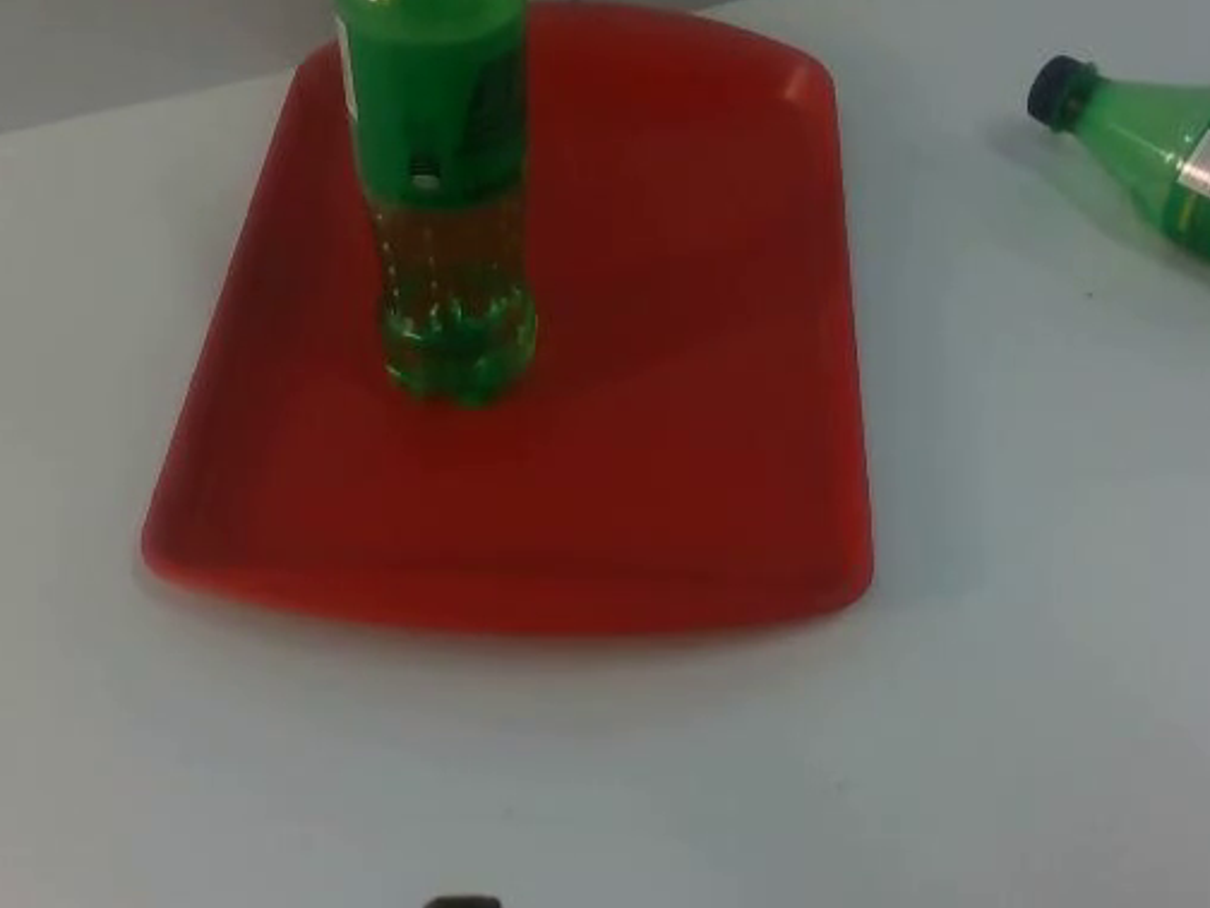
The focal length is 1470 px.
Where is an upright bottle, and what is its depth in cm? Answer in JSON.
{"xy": [445, 202], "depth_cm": 49.7}
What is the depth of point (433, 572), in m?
0.50
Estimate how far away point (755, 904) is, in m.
0.44
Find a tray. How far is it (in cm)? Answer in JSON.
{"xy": [728, 351], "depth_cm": 59.2}
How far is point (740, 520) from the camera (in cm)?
53.3
